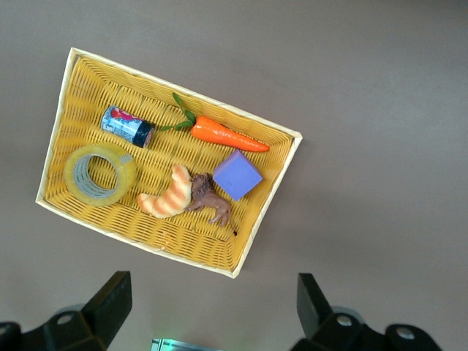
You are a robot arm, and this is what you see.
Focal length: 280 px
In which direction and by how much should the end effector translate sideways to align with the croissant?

For the croissant: 9.9 cm to the left.

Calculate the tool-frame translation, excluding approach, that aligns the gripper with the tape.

26.6 cm to the left and 0.5 cm up in the tool frame.

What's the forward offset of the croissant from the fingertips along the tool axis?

35.9 cm ahead.

